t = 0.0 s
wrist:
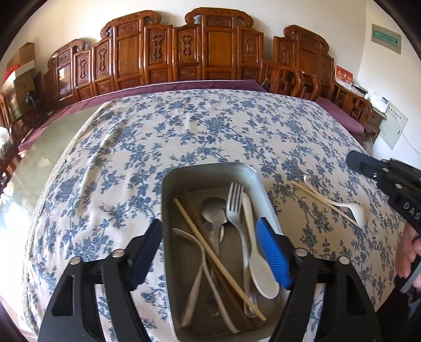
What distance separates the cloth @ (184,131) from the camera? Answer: 0.357 metres.
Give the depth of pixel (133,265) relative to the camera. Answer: 0.065 metres.
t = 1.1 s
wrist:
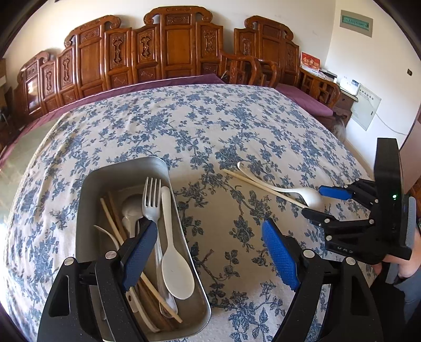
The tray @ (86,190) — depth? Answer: 0.170 metres.
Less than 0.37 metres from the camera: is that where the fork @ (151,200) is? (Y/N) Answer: Y.
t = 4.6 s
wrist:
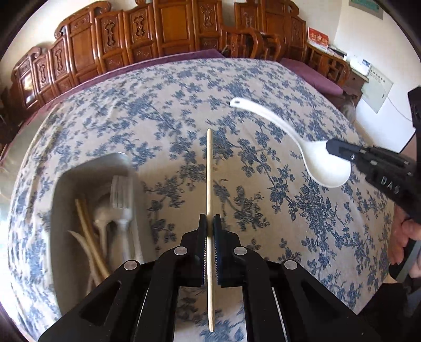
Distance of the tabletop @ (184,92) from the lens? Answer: 0.332 metres.
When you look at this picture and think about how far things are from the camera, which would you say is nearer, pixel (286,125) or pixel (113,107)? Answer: Pixel (286,125).
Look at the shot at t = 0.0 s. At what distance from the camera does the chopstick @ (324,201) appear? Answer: 0.237 metres.
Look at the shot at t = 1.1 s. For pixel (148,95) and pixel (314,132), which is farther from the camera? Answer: Pixel (148,95).
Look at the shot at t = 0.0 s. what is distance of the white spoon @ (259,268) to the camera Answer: 0.160 metres.
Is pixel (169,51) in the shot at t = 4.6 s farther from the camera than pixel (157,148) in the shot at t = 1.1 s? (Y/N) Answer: Y.
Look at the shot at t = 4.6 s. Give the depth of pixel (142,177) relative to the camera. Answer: 0.209 metres.
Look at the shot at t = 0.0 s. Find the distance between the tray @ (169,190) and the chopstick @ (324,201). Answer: 0.261 metres.
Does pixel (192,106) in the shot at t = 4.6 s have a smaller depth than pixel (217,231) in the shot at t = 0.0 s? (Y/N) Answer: N.
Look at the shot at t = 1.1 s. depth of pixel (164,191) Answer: 0.219 metres.
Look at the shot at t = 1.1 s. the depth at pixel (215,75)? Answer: 1.056 metres.
